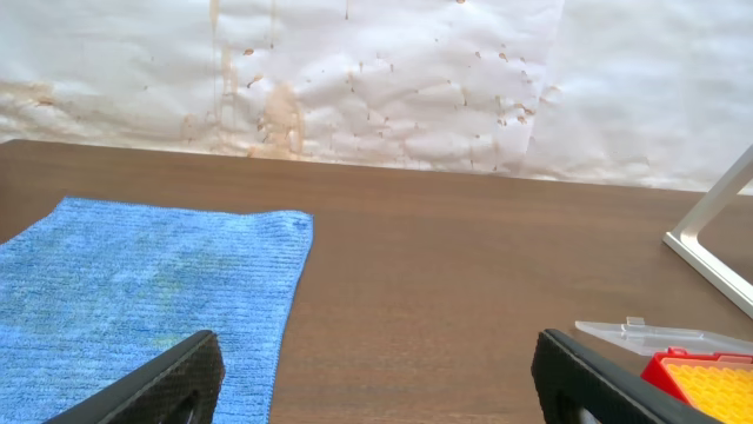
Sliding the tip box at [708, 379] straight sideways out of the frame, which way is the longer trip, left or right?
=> left
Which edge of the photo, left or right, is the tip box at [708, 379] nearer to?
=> right
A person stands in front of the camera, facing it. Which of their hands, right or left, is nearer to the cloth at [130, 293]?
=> right
